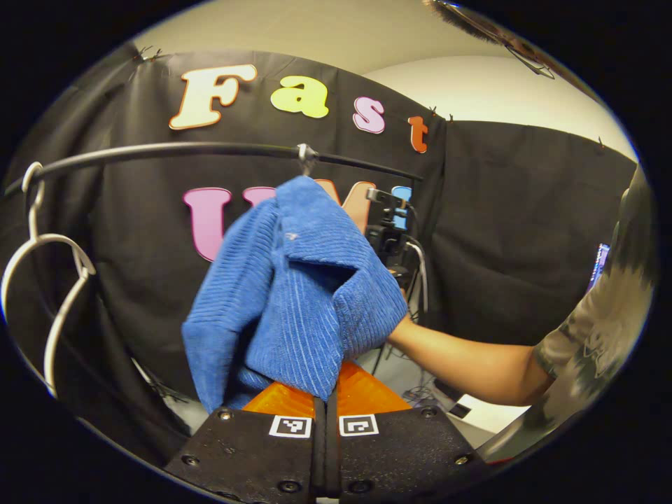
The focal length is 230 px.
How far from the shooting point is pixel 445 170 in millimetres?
1149

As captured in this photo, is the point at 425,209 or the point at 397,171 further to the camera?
the point at 425,209

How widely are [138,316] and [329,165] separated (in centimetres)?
87.6

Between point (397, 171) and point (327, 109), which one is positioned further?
point (327, 109)

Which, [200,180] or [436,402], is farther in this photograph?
[436,402]

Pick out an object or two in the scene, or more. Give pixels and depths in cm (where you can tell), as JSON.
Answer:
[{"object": "black rail", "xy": [192, 149], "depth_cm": 17.4}, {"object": "blue ribbed cloth", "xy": [290, 294]}, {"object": "empty white hanger", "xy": [48, 280]}]

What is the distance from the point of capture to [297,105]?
2.022 feet

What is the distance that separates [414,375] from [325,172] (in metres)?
1.563

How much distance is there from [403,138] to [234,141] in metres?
0.807

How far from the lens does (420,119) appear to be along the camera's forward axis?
3.332 feet

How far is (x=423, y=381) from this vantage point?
47.51 inches

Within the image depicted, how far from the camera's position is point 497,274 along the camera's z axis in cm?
98.8

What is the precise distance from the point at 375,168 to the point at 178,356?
0.900 meters

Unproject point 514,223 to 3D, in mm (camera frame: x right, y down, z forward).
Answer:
(997, -185, 950)

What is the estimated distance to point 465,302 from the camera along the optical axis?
107.5 cm

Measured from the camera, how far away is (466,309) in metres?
1.073

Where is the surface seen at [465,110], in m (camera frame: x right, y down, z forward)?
(0.928, -1.129, 1.078)

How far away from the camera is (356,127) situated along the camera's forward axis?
0.784 meters
